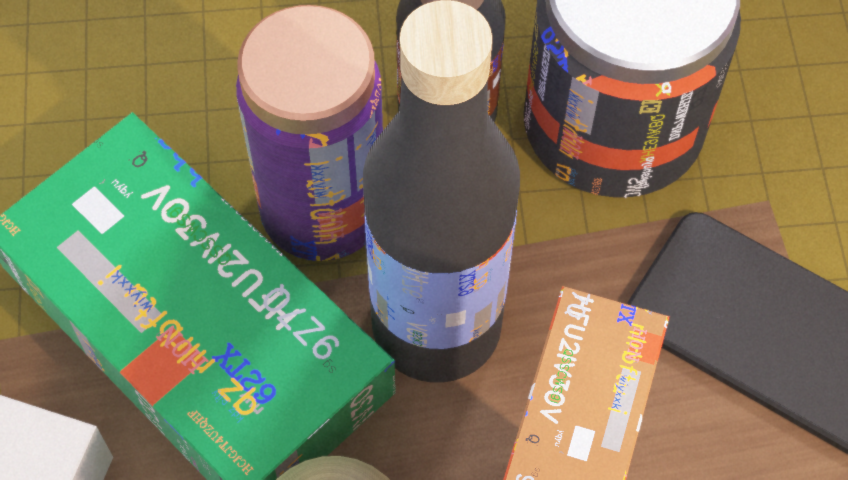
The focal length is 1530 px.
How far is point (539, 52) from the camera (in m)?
0.675
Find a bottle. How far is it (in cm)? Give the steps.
Pixel: (440, 203)
Edge pixels: (363, 192), (518, 192)
Apparent size = 518 - 363 = 155 px
Actual size ≈ 5.8 cm
Depth = focal length × actual size / apparent size = 1530 × 5.8 / 155 = 57.3 cm
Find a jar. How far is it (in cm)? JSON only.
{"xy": [309, 127], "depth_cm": 61.0}
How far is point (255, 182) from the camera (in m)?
0.680
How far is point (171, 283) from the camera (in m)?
0.668
